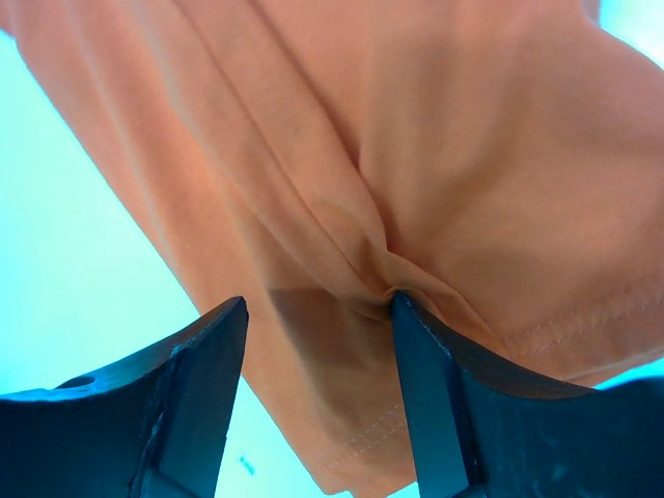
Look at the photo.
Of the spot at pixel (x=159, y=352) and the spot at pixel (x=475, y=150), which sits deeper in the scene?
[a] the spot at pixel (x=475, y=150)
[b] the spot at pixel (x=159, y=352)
a
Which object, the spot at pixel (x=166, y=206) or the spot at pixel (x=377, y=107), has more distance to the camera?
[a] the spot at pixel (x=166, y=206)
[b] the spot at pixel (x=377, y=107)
a
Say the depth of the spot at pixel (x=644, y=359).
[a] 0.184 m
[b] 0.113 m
b
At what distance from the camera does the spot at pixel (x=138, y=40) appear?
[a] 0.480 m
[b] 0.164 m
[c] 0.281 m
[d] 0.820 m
b
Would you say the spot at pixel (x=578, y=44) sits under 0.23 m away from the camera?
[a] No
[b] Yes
b
